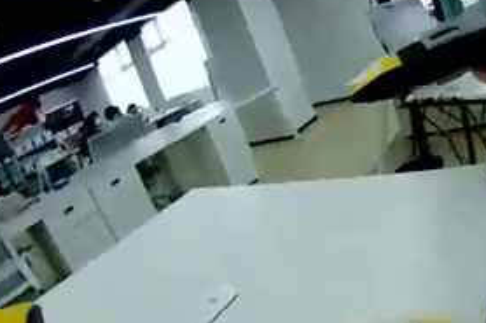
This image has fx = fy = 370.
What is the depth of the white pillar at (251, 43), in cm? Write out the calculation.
Real size ≈ 104.2 cm
Endpoints: (208, 60), (283, 31)
Size in the image = √((283 − 208)² + (60 − 31)²) = 80 px
Depth = focal length × real size / size in the image = 370 × 104.2 / 80 = 481.9 cm
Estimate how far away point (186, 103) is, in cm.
563.0
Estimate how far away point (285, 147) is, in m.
4.209
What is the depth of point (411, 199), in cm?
70.9
